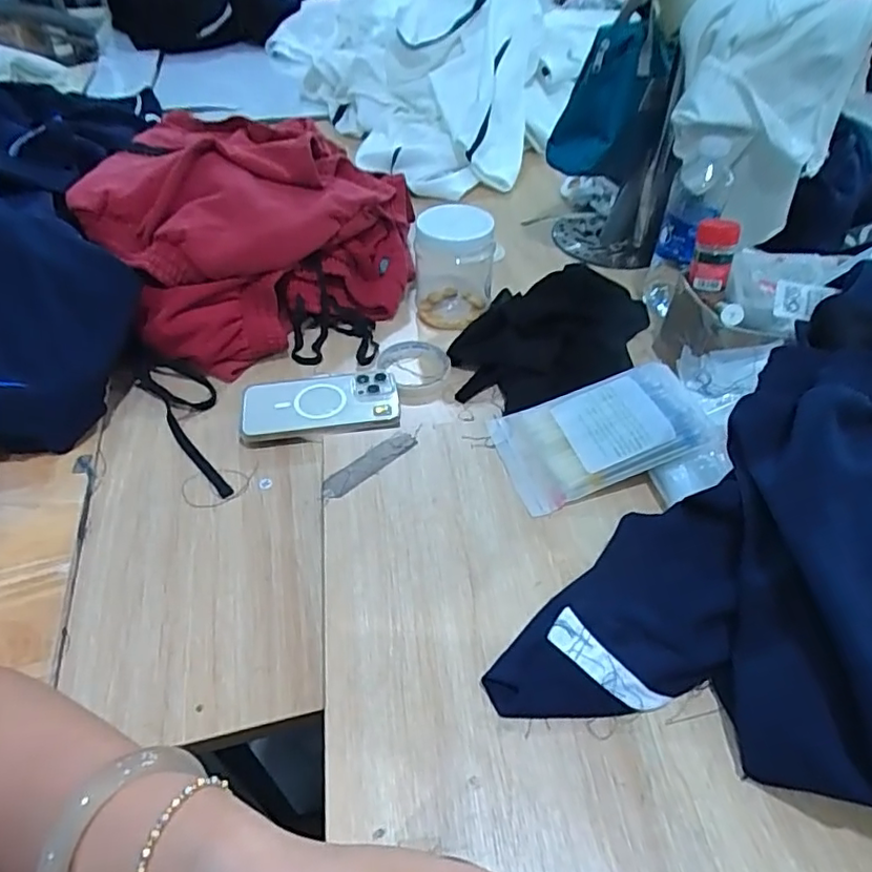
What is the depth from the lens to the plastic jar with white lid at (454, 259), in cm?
75.1
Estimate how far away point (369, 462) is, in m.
0.542
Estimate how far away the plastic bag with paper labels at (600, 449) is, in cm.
54.5
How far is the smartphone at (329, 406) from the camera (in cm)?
63.3
